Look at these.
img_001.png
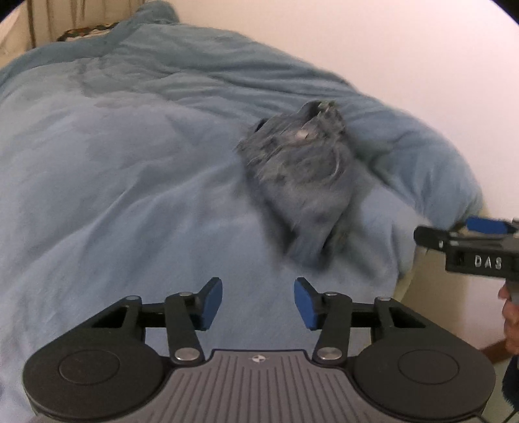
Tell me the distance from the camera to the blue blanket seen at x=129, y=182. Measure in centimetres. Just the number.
29.6

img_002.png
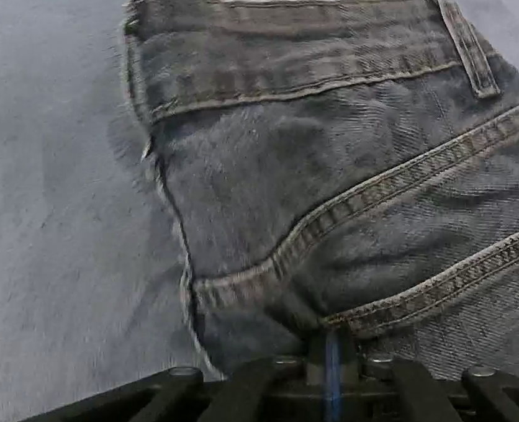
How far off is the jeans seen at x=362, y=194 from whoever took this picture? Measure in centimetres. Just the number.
15.7

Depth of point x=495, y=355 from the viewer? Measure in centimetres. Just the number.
14.5

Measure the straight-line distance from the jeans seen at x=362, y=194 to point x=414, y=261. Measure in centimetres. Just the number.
2.9

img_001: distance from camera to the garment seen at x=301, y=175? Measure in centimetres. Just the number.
31.3

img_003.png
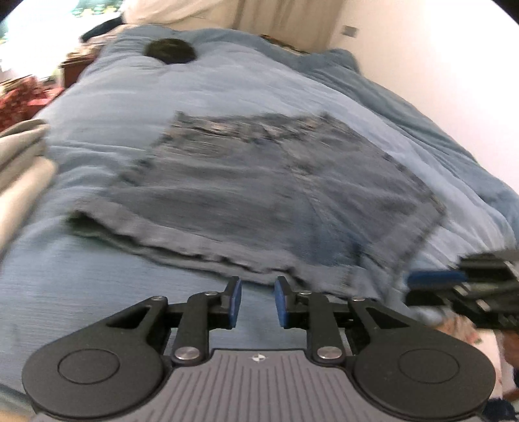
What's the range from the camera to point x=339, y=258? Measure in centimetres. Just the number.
24.5

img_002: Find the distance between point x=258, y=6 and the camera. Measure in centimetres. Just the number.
18.2

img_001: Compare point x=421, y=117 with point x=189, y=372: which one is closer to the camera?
point x=189, y=372

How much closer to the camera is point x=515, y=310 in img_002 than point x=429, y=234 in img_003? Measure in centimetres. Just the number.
15.0

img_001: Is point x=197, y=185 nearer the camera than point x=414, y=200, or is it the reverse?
point x=197, y=185

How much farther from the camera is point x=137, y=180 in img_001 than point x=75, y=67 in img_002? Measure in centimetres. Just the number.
13.3

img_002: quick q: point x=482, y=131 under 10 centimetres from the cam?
No

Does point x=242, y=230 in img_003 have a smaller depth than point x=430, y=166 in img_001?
Yes

